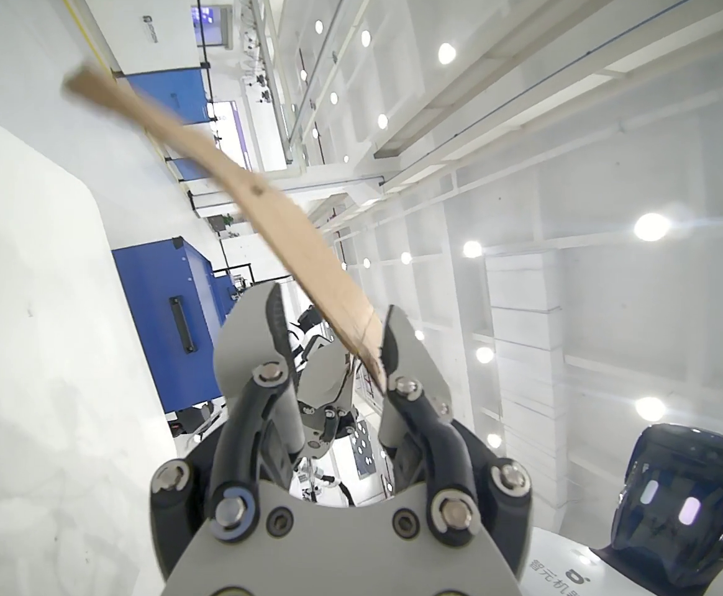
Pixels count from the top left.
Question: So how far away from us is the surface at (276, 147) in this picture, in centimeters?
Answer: It's about 631.1 cm away.

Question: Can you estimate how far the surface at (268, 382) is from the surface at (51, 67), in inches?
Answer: Estimated: 124.7 in.

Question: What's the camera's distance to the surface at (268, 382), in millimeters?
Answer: 84 mm or so.

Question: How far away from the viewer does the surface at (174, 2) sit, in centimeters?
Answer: Looks like 261.8 cm.

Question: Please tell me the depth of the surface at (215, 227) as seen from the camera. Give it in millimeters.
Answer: Its depth is about 6130 mm.

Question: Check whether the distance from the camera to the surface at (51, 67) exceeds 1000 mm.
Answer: Yes

